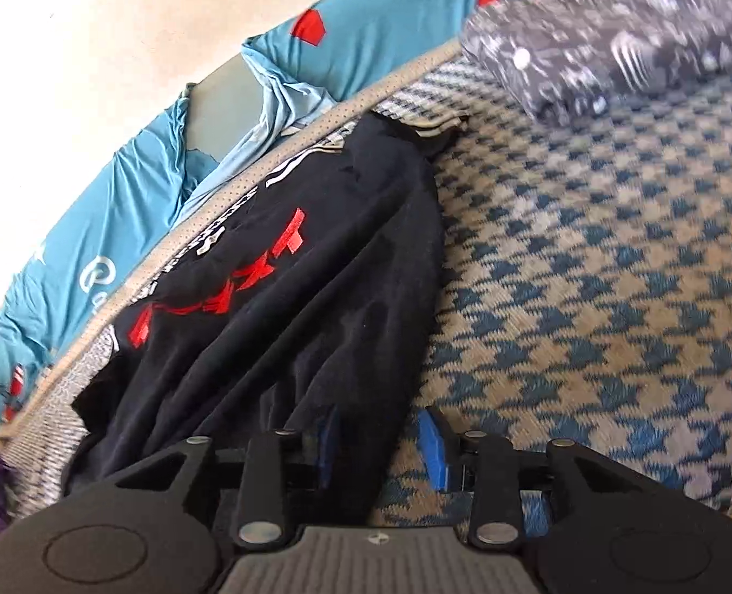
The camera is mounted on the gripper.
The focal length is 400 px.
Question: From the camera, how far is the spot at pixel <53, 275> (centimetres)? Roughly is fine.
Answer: 51

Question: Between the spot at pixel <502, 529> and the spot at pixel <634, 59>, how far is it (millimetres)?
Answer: 282

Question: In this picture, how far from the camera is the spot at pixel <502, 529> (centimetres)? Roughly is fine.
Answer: 5

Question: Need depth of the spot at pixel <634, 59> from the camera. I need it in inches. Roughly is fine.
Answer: 7

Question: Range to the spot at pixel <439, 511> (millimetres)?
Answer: 138

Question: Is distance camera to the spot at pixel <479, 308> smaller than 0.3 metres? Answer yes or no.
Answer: Yes

